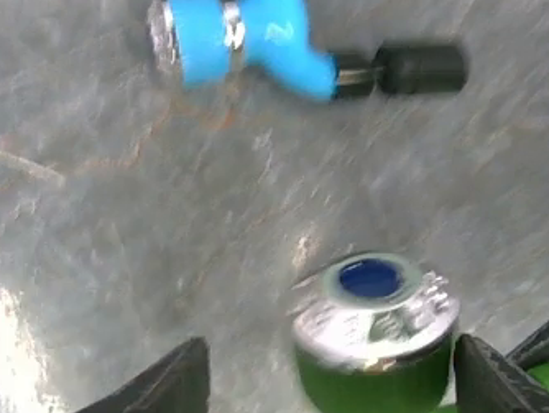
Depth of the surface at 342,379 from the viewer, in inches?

5.0 in

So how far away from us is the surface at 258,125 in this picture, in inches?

12.5 in

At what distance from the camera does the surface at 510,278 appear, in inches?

13.5 in

